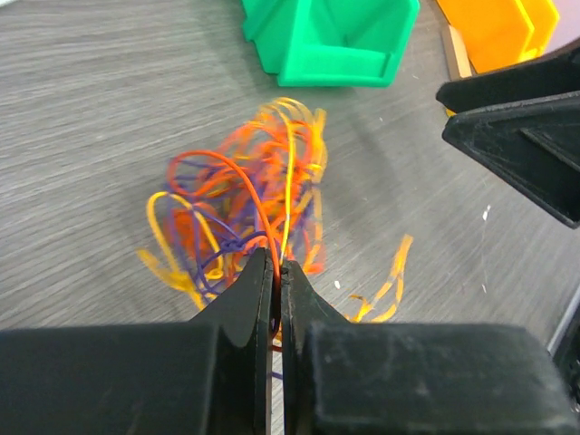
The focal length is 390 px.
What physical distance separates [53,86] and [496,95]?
280mm

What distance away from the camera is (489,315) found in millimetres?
380

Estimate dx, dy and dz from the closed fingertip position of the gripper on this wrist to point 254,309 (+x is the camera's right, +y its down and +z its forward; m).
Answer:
(-0.004, 0.003, -0.058)

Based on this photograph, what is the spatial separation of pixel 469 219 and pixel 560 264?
182 mm

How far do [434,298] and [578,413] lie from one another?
1.097ft

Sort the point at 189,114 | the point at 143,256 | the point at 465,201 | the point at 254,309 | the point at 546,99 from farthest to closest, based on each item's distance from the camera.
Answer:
1. the point at 465,201
2. the point at 189,114
3. the point at 143,256
4. the point at 546,99
5. the point at 254,309

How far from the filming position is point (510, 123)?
191mm

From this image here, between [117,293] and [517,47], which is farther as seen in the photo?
[517,47]

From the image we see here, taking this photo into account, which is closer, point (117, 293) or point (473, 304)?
point (117, 293)

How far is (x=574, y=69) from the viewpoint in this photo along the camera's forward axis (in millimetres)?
249

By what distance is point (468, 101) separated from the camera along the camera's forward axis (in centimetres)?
27.4

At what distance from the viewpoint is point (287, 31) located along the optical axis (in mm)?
261

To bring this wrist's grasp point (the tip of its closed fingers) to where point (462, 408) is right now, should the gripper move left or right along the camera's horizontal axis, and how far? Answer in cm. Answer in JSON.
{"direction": "right", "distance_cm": 1.8}

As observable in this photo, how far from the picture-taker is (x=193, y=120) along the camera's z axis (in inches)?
10.32

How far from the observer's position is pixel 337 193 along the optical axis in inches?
12.40

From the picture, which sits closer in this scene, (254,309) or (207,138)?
(254,309)

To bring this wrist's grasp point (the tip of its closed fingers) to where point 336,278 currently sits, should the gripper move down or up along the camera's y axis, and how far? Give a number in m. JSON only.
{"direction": "down", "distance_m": 0.027}

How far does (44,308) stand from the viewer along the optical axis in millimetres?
187

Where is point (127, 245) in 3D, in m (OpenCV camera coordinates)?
(-0.090, 0.015, 0.216)

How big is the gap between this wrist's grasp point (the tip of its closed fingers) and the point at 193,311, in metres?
0.099

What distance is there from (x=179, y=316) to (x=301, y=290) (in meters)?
0.138

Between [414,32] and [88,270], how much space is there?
0.434m

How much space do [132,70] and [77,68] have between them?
32 mm

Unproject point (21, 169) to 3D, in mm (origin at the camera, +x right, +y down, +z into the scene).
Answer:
(-138, -25, 198)

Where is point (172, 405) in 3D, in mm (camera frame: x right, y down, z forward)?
(-10, 16, 33)

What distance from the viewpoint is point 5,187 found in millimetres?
192

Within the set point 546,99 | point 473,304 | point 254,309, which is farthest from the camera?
point 473,304
